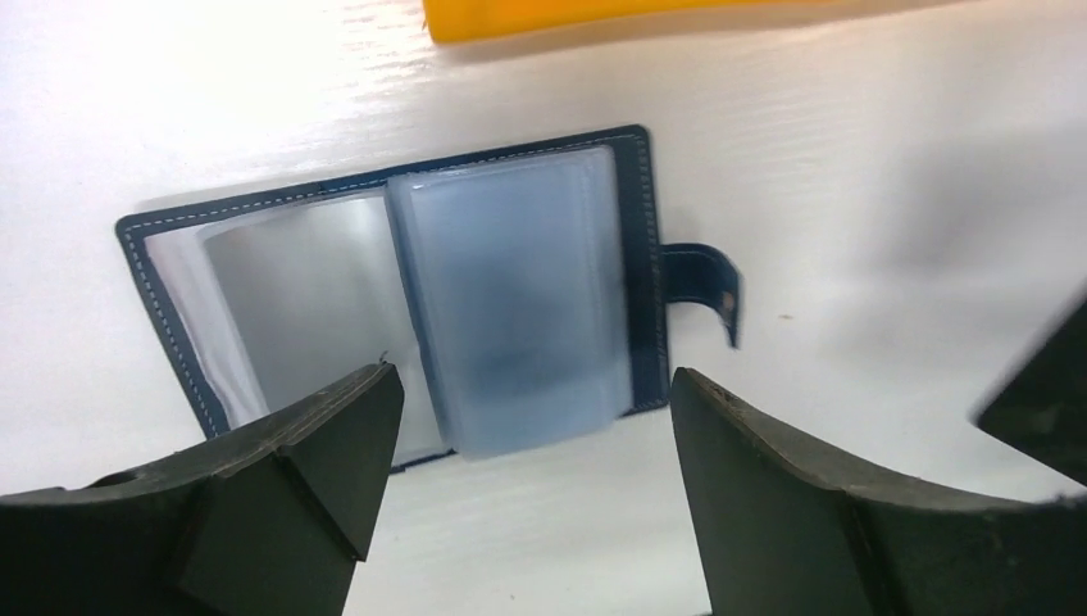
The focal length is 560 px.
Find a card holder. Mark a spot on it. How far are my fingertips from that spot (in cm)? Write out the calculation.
Where the fingertips would meet: pixel (533, 376), depth ≈ 14.9 cm
Card holder: pixel (477, 268), depth ≈ 17.1 cm
Ahead = object depth - fingertip depth = 17.1 - 14.9 = 2.2 cm
Right of the fingertips ≈ -1.8 cm
Down from the fingertips ≈ -3.0 cm
Distance = √(ahead² + right² + down²) = √(2.2² + (-1.8)² + (-3.0)²) = 4.1 cm
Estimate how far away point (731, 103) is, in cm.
17.7
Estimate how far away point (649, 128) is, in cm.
17.6
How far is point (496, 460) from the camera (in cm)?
21.0
